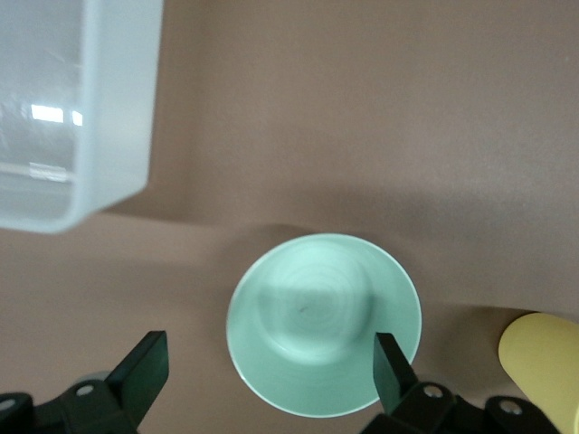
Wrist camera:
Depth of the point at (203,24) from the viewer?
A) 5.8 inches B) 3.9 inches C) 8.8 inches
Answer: C)
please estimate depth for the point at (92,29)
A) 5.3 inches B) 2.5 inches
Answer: A)
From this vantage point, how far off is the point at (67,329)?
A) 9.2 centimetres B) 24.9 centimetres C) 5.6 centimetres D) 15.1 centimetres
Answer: B)
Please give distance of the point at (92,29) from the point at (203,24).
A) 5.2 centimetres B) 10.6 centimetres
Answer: B)
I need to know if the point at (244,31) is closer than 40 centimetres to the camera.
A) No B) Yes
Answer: B)
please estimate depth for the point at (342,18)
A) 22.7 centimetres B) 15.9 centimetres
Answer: A)
